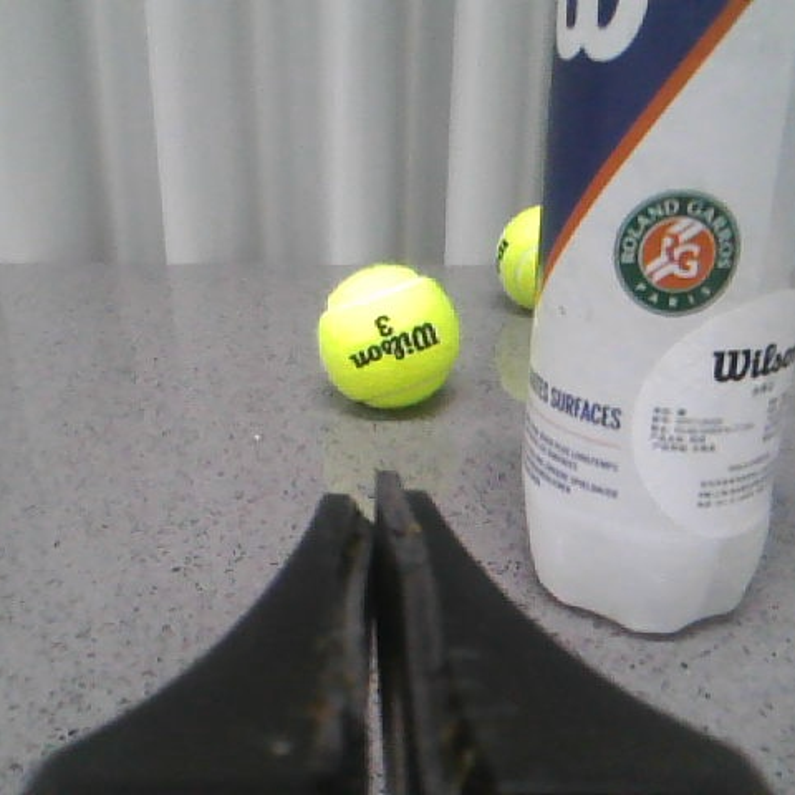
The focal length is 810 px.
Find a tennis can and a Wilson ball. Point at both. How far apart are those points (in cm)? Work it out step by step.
Tennis can: at (660, 366), depth ≈ 21.0 cm
Wilson ball: at (386, 337), depth ≈ 36.1 cm
Gap in the image plane ≈ 6.8 cm
Depth gap = 36.1 − 21.0 = 15.1 cm
Straight-line distance = √(gap in the image plane² + depth gap²) = √(6.8² + 15.1²) = 16.6 cm
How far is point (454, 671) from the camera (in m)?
0.07
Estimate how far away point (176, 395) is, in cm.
41.3
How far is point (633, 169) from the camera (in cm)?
19.7
